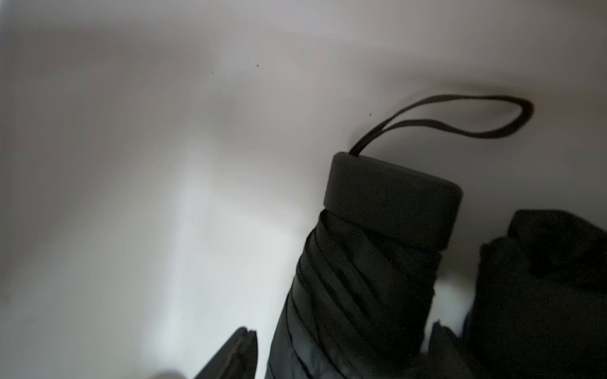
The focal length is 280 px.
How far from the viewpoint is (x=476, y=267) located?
0.115m

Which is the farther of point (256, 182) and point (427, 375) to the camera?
point (256, 182)

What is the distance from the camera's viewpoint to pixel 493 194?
10.8cm

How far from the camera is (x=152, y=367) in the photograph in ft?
0.658

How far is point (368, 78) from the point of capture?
0.123m

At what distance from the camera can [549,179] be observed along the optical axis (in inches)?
3.87

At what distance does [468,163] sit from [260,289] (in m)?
0.127

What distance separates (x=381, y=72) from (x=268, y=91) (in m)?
0.059

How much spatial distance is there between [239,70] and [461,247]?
0.138 meters

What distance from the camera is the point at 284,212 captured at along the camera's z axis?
0.152 metres

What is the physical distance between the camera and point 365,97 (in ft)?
0.409

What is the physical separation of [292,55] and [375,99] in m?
0.047

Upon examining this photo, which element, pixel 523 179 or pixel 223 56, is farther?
pixel 223 56

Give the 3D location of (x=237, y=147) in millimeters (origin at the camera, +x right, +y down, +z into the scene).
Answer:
(-35, -22, 158)

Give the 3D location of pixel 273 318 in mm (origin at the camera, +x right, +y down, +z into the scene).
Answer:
(-16, 69, 164)

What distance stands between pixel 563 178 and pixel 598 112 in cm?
2.6

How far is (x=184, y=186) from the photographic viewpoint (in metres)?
0.178

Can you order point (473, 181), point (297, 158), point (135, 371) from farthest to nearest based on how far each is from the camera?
point (135, 371) → point (297, 158) → point (473, 181)

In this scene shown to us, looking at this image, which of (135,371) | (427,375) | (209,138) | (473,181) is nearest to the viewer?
(427,375)

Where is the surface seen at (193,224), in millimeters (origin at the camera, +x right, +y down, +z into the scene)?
(-65, 20, 179)

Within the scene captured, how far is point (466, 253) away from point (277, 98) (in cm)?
11.4

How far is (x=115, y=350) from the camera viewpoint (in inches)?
7.05

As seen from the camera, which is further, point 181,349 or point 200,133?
point 181,349
